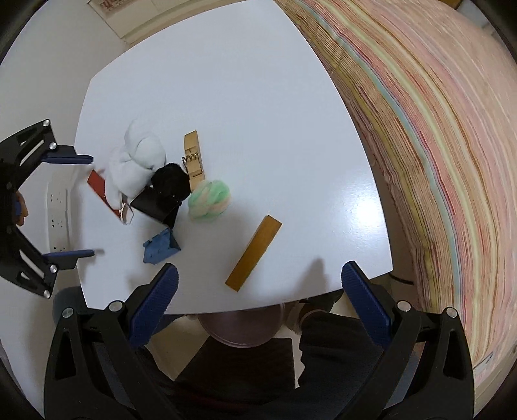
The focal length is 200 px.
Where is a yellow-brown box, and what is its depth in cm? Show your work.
Pixel: (254, 254)
Endpoints: (231, 288), (274, 218)
Size in pixels = √((274 - 231)² + (288 - 218)²) = 82 px
Actual size ≈ 6.2 cm
Distance from the camera = focal length × actual size / size in pixels = 200 × 6.2 / 82 = 15.1 cm
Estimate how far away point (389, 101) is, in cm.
24.5
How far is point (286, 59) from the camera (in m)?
0.153
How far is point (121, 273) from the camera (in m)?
0.159
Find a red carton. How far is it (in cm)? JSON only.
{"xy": [96, 182], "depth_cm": 15.7}
